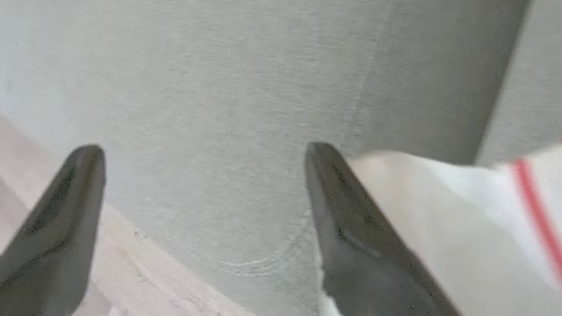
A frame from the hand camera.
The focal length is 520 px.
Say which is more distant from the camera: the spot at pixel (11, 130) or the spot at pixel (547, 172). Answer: The spot at pixel (11, 130).
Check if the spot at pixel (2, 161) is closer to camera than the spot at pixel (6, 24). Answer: Nope.
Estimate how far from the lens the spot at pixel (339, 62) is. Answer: Approx. 0.337 metres.
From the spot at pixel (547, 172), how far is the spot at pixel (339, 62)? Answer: Approx. 0.155 metres.
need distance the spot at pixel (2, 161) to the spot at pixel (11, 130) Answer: Approx. 0.100 metres.
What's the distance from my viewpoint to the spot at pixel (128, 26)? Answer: Approx. 0.465 metres.
